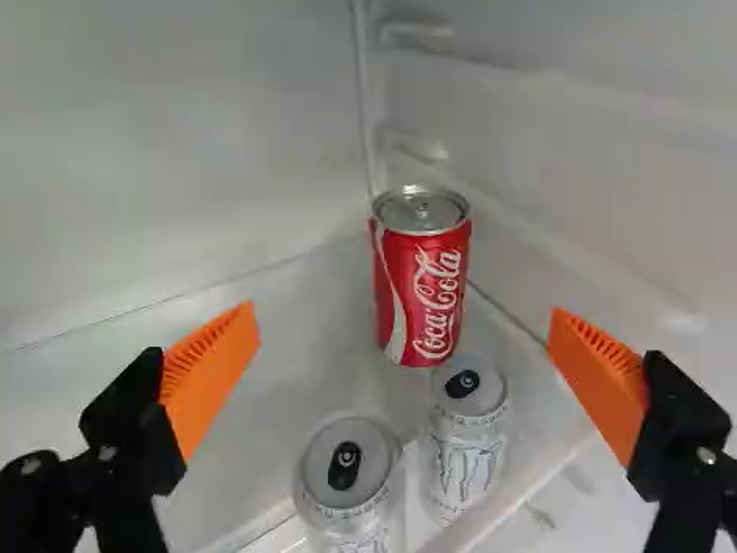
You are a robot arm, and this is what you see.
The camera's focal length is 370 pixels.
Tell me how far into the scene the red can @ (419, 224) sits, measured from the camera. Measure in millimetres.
190 mm
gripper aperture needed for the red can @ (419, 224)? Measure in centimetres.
5.1 cm
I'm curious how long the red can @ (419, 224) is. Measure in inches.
4.3 in
